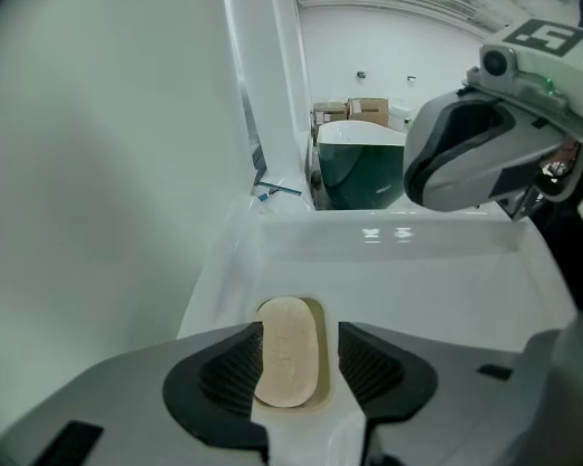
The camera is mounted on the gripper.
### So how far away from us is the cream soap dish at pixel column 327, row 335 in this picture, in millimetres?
132 millimetres.

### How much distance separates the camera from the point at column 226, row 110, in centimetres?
56.6 centimetres.

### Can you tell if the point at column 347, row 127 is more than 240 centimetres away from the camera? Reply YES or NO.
NO.

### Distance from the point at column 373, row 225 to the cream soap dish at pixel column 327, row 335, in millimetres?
136 millimetres.

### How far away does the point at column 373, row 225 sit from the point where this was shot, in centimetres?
19.2 centimetres.

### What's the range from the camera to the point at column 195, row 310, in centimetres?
11.7 centimetres.

